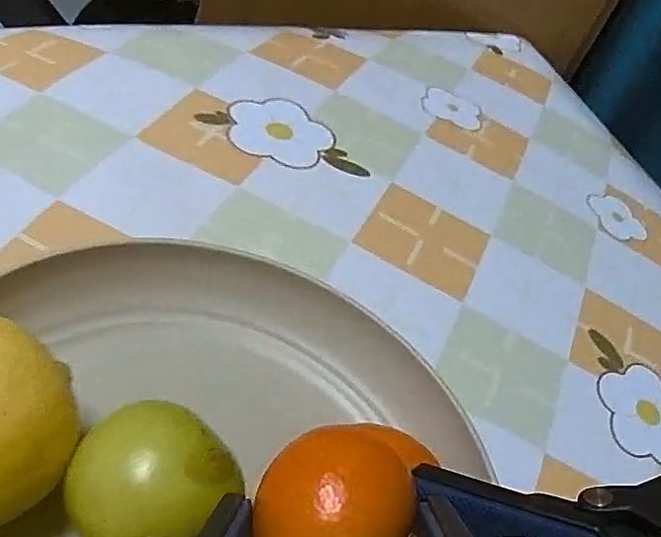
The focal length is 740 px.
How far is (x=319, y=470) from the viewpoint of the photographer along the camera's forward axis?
0.486 ft

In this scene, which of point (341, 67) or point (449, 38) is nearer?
point (341, 67)

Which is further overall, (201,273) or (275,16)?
(275,16)

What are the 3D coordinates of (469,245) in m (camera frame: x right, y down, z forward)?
(0.066, -0.011, 0.351)

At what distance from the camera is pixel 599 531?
0.469ft

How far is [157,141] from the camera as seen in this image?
33.2 centimetres

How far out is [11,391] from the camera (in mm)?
168

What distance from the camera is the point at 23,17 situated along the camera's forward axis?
3.023 feet

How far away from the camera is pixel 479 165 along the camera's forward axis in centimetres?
40.1

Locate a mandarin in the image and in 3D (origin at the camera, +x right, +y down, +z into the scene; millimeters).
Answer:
(334,506), at (1, 48, 143)

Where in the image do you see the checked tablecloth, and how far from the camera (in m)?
(428, 233), 0.345 m

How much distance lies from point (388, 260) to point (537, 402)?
0.291 ft

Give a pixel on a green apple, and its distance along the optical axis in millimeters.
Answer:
(149,477), 171 millimeters

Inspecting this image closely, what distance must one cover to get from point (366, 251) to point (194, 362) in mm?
105

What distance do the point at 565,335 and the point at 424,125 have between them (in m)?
0.15

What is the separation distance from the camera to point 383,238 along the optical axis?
1.092 ft

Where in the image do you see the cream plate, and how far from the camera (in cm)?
(248, 321), 25.9 cm

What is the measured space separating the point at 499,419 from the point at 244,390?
103mm

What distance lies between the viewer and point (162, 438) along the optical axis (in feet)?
0.58

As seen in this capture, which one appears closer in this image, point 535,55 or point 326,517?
point 326,517

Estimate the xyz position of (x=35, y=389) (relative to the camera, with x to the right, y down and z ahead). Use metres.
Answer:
(-0.074, 0.029, 0.173)
